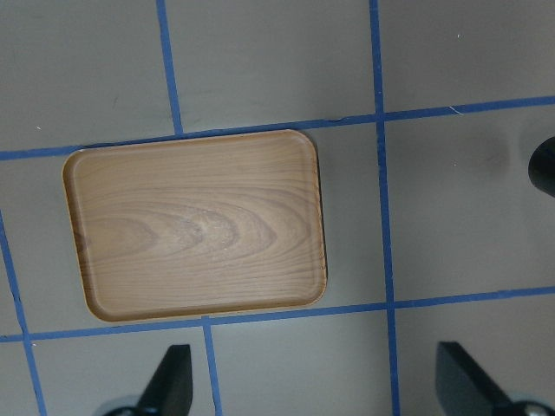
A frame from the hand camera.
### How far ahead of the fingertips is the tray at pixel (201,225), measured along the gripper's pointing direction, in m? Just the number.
0.347

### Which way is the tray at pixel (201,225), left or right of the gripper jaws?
left

